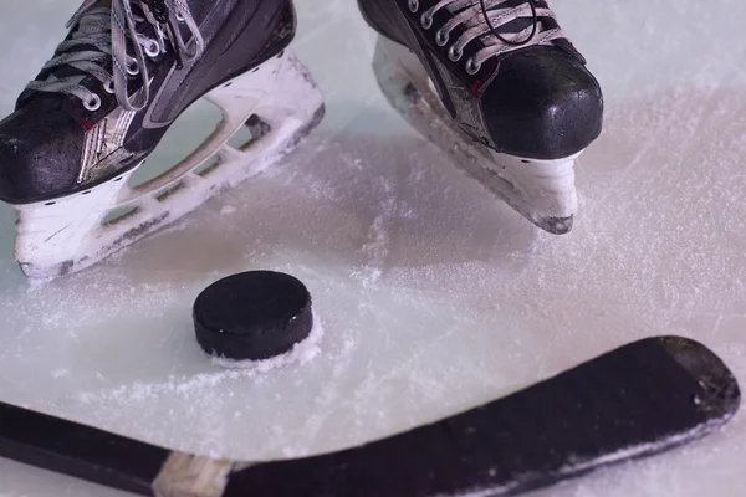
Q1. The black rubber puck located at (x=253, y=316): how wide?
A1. Around 3.0 in across.

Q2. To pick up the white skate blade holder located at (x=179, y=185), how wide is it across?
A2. Approximately 1.4 in.

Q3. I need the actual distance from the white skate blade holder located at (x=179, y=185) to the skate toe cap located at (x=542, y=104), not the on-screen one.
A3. About 12.2 in, straight-line.

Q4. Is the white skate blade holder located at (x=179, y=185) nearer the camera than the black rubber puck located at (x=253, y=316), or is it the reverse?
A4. The black rubber puck.

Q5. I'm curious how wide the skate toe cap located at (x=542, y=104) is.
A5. Roughly 3.2 in.

